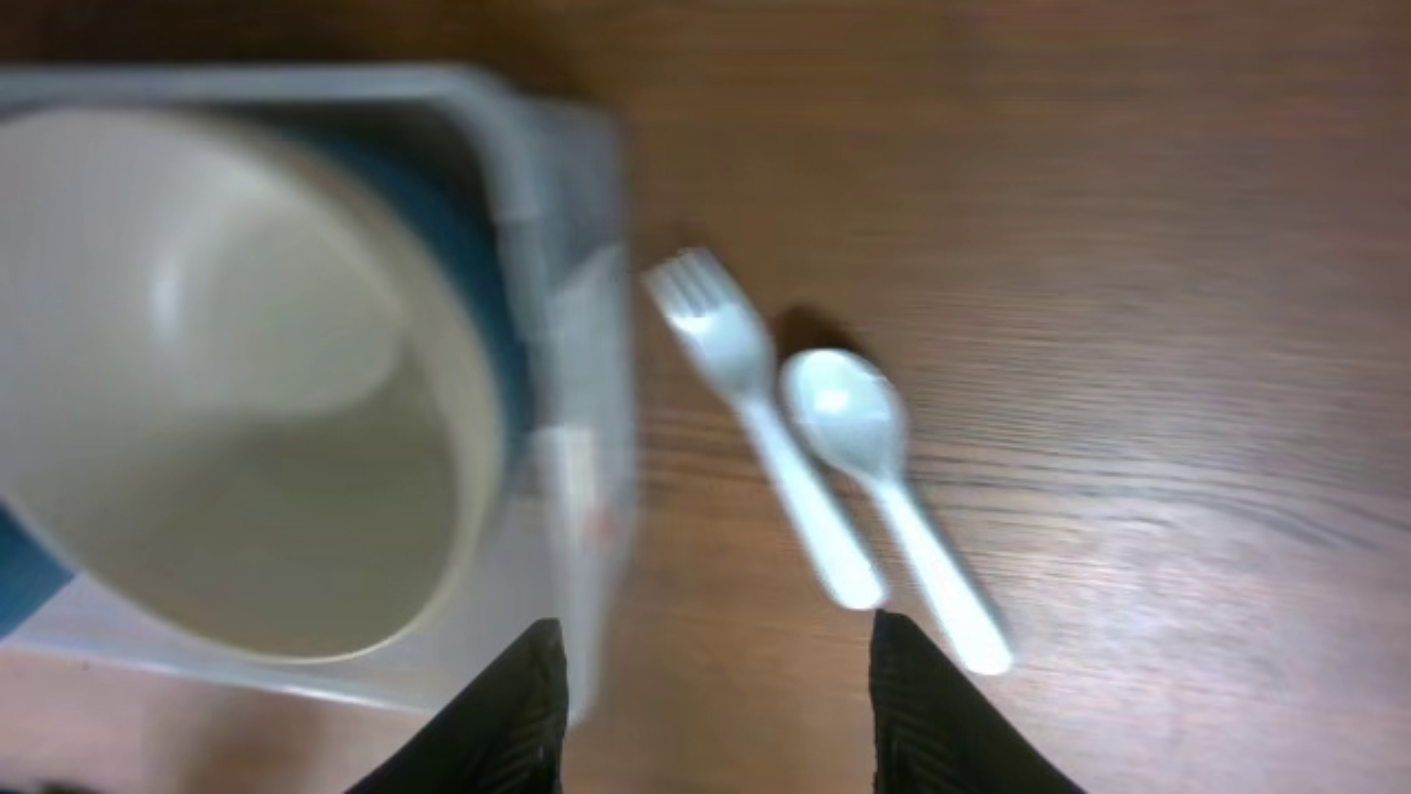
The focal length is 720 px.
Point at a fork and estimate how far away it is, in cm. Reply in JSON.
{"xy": [713, 318], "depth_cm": 25.3}
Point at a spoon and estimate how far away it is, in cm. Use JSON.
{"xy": [841, 395], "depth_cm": 25.0}
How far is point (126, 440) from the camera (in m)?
0.250
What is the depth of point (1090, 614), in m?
0.277
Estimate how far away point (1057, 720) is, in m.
0.301
